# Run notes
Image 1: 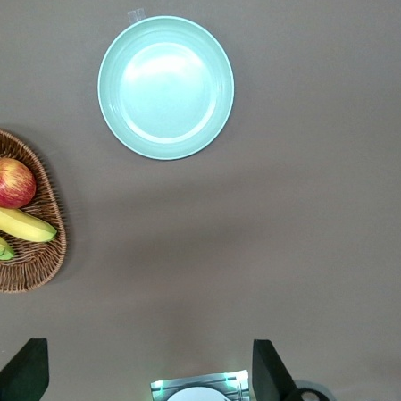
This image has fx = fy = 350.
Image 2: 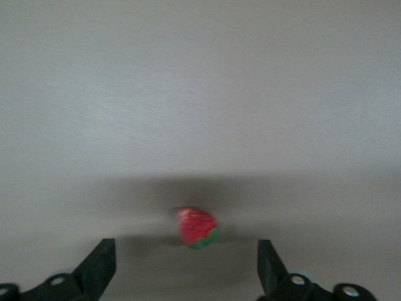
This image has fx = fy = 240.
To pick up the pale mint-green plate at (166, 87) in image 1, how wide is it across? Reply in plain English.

Somewhere near 0.20 m.

